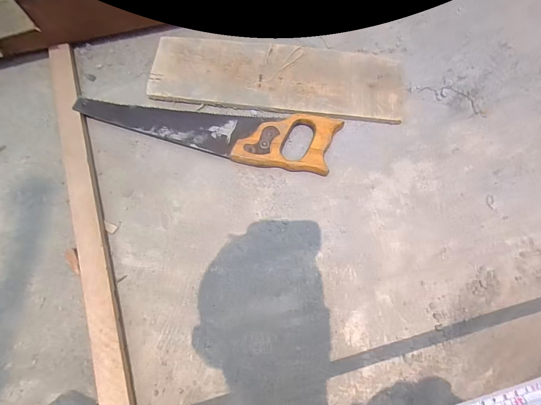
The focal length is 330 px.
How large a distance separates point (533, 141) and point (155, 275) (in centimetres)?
63.3

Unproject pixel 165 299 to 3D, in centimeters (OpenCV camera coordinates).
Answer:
(-14.1, 13.0, 44.5)

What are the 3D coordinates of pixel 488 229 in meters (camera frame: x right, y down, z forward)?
(0.324, 0.041, 0.491)

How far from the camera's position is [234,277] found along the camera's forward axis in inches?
17.94

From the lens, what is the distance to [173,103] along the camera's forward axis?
54.9cm

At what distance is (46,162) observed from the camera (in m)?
0.509

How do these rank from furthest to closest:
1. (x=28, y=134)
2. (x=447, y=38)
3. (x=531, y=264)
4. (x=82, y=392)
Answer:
1. (x=447, y=38)
2. (x=28, y=134)
3. (x=531, y=264)
4. (x=82, y=392)

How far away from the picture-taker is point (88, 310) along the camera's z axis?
1.371ft

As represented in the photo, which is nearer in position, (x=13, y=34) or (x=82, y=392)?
(x=82, y=392)

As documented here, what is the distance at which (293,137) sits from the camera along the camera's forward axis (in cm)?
54.2

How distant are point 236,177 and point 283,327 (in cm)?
22.7

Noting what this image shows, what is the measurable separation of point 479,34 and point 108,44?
2.272ft

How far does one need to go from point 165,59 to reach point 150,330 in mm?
437

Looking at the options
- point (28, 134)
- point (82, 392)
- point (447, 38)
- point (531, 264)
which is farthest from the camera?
point (447, 38)

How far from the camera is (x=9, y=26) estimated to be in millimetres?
500

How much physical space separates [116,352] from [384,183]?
1.430 ft

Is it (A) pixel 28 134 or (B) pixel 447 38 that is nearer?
(A) pixel 28 134

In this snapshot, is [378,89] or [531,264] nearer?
[531,264]

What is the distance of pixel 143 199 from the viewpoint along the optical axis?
1.629 feet

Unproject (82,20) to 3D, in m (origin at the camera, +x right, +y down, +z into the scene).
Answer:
(-0.338, -0.327, 0.596)

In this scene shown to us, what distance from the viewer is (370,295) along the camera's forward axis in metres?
0.450

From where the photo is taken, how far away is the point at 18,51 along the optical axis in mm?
551

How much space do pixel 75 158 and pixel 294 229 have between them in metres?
0.339
